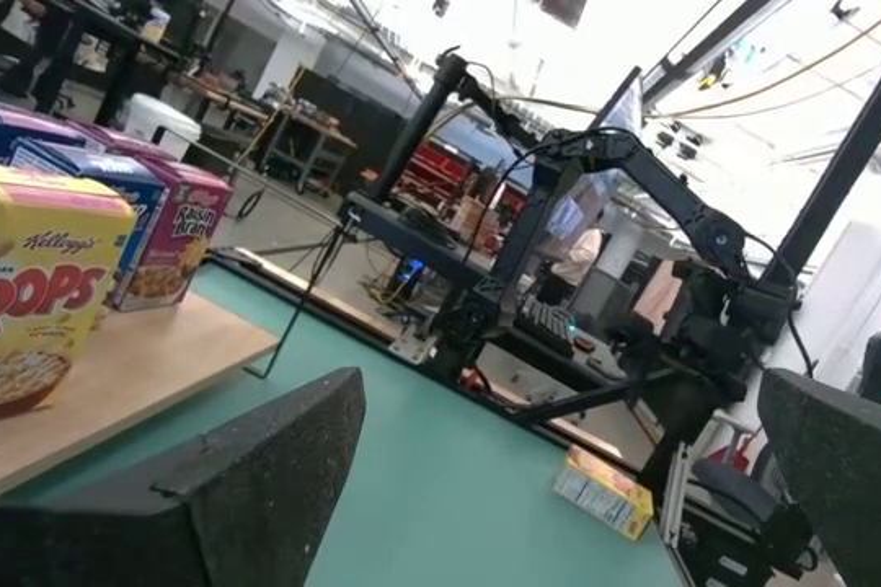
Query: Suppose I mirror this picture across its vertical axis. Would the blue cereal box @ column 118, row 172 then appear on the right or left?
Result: right
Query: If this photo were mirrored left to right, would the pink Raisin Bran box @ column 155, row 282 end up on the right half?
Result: yes
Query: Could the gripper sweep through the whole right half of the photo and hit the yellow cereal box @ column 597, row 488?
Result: yes
